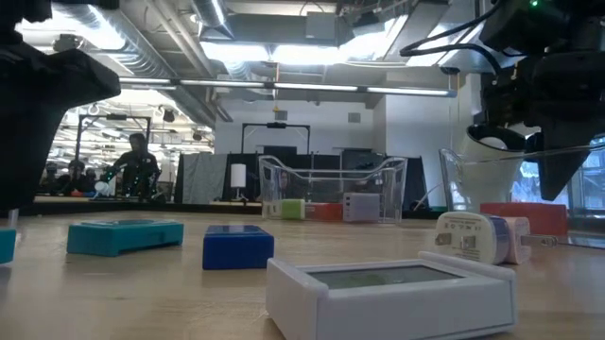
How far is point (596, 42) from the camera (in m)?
0.331
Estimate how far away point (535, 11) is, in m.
0.328
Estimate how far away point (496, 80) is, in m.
0.350
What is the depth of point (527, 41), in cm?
34.5
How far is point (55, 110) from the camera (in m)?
0.173
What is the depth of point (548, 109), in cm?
29.9
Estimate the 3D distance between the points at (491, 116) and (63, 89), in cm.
42.1
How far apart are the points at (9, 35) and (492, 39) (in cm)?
43.3
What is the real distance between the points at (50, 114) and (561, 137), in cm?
41.0
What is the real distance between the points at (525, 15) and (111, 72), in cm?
39.9
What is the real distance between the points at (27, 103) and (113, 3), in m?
0.073
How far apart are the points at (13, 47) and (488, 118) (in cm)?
44.5
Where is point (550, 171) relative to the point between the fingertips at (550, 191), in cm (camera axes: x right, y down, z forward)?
-1.6, -2.1, -2.0
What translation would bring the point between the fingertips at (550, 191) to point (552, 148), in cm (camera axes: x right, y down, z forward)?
-1.3, -4.3, -1.8
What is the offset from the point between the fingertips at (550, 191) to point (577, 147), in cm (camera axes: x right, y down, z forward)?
0.2, -4.3, -2.9
